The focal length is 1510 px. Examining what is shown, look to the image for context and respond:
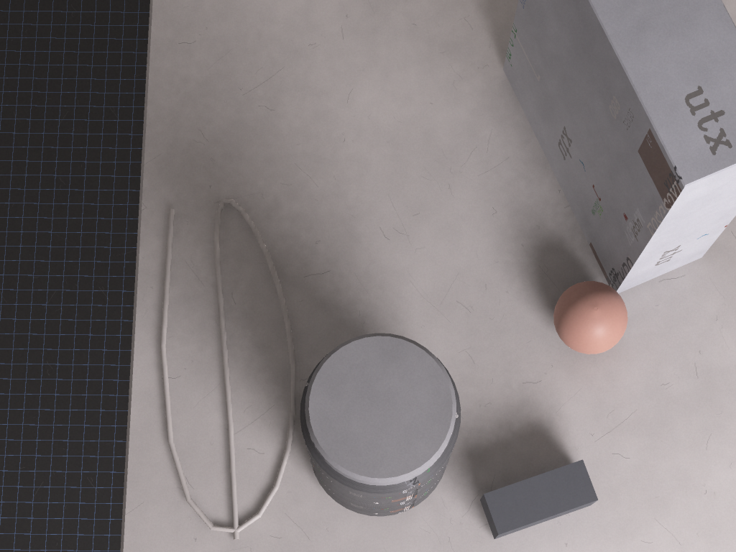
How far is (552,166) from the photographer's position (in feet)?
3.023

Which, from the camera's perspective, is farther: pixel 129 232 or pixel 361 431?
pixel 129 232

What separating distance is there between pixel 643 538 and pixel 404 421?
0.670ft

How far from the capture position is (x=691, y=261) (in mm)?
908

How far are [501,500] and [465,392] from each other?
0.075m

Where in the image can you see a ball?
(590,317)

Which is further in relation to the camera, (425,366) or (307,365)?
(307,365)

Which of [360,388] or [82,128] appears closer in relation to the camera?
[360,388]

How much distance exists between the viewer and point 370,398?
748 mm

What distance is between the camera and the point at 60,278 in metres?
1.673

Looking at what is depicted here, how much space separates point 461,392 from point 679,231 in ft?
0.555

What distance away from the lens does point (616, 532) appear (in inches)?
34.26

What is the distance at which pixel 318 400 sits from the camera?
74.7 centimetres

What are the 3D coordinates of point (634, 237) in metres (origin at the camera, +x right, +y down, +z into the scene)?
(0.144, -0.021, 0.814)

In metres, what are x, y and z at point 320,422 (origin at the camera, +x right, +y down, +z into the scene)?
(-0.023, 0.072, 0.745)

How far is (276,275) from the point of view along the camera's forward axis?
90.6 centimetres

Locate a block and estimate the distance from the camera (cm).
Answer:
(538, 499), 84.5 cm

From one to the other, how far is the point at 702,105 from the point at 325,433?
0.791 ft

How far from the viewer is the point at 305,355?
897 millimetres
